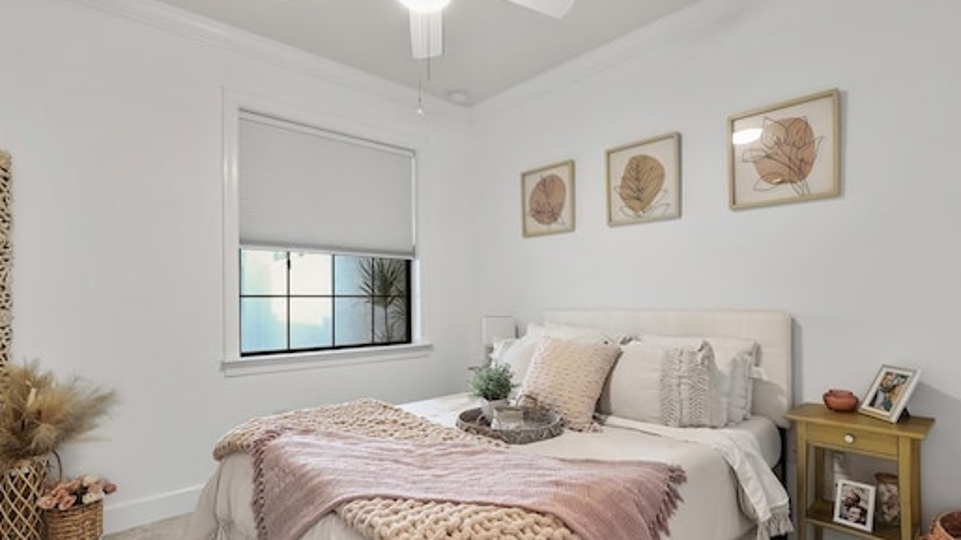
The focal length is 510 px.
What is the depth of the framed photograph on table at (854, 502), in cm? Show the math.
Edges: (854, 480), (855, 529)
Physical size ≈ 19.8 cm
Size in the image = √((855 - 854)² + (529 - 480)²) = 49 px
Distance = focal length × physical size / size in the image = 510 × 19.8 / 49 = 206.1 cm
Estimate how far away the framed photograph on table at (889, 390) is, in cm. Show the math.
Edges: (900, 366), (878, 419)
Physical size ≈ 23.0 cm
Size in the image = √((900 - 878)² + (419 - 366)²) = 57 px
Distance = focal length × physical size / size in the image = 510 × 23.0 / 57 = 205.8 cm
